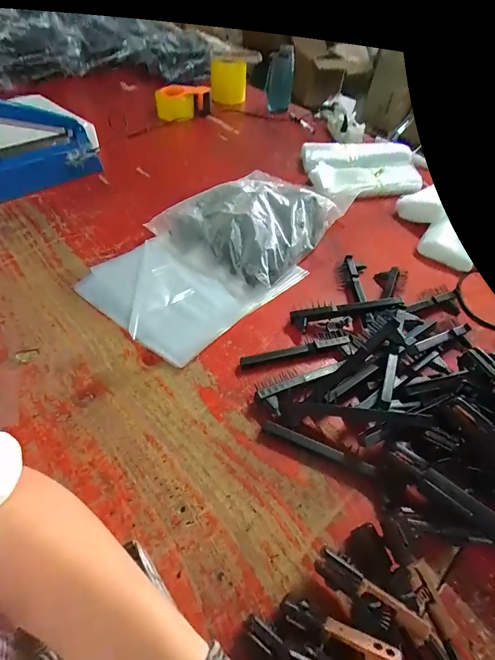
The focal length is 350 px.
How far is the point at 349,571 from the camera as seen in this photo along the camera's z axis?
334 mm

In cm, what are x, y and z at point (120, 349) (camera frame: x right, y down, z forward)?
(-19.4, 3.0, 54.0)

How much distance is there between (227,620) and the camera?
13.50 inches

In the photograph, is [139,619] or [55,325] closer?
[139,619]

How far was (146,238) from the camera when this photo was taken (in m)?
0.721

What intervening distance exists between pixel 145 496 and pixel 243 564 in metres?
0.131

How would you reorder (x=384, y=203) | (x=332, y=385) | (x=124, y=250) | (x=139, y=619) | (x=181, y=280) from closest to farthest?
(x=139, y=619) → (x=332, y=385) → (x=181, y=280) → (x=124, y=250) → (x=384, y=203)

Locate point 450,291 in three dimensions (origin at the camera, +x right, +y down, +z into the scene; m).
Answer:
(0.373, -0.071, 0.650)

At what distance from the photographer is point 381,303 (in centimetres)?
57.8

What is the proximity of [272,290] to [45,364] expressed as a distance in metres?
0.380

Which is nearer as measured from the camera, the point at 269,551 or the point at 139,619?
the point at 139,619

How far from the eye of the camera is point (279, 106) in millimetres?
1253

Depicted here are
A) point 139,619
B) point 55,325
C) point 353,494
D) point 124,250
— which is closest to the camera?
point 139,619

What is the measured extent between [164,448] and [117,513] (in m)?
0.086

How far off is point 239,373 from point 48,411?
0.259m

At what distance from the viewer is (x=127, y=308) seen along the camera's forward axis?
0.609 m

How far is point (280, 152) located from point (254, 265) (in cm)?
76.9

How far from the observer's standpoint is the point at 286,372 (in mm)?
528

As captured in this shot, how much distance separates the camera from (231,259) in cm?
65.3

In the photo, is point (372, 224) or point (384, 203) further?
point (384, 203)

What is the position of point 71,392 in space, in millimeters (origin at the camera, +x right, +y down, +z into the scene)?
(-242, 87, 486)

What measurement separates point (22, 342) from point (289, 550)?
0.476m

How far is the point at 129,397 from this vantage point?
488 millimetres
